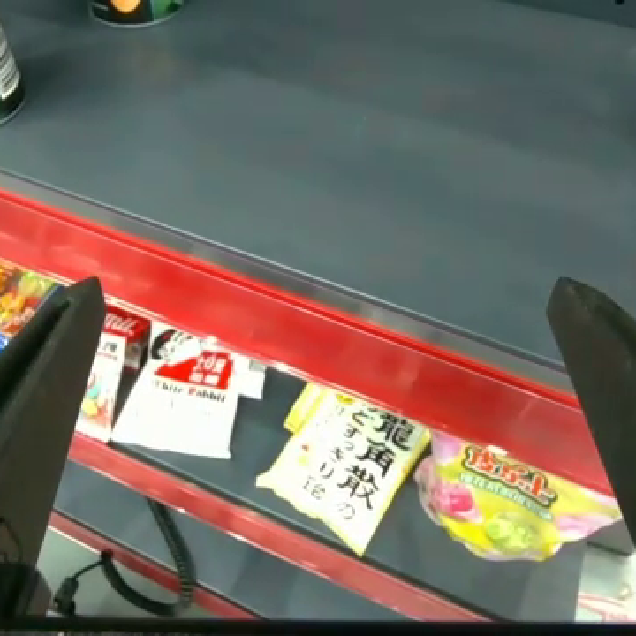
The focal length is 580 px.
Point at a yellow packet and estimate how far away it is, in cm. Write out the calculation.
Location: (338, 474)
Edge pixels: (294, 434), (395, 493)
Span in pixels = √((395 − 294)² + (493 − 434)²) = 117 px
Real span ≈ 12.2 cm
Depth = focal length × real span / span in pixels = 580 × 12.2 / 117 = 60.5 cm
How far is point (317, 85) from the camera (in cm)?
35.2
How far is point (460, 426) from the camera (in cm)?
25.6
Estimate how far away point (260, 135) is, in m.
0.32
